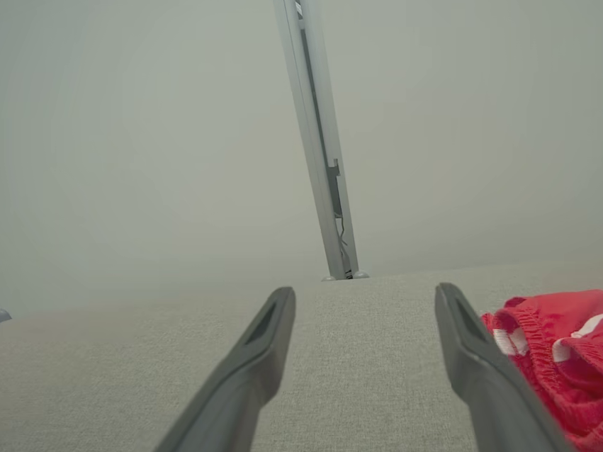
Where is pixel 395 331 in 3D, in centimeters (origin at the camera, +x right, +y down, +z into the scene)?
(9.6, 10.9, 34.4)

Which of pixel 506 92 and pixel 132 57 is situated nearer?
pixel 506 92

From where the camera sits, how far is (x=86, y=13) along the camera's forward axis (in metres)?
0.691

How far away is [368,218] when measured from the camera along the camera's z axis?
0.732m

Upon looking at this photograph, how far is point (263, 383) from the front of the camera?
7.9 cm

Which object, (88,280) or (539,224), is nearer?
(539,224)

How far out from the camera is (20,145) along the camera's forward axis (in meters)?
0.817

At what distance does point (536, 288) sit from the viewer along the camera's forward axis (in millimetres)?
364

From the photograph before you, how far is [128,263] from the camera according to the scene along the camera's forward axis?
0.889 meters

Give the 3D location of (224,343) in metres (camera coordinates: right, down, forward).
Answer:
(-0.083, 0.130, 0.397)

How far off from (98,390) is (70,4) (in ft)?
2.231

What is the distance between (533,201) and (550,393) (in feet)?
1.838

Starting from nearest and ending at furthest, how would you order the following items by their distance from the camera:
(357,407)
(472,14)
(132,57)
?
(357,407) < (472,14) < (132,57)

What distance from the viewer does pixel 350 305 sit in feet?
1.369

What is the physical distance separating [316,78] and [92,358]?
55.8cm

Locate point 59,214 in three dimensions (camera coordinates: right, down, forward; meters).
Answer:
(-0.541, -0.026, 0.873)

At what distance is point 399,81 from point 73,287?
917 mm

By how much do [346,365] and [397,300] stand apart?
124 millimetres

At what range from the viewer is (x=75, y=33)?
70.7 cm

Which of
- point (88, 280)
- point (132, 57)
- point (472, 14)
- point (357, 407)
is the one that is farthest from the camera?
point (88, 280)

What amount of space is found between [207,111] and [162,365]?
49.6cm

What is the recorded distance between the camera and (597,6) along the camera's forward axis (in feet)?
1.649

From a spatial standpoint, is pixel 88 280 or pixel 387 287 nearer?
pixel 387 287
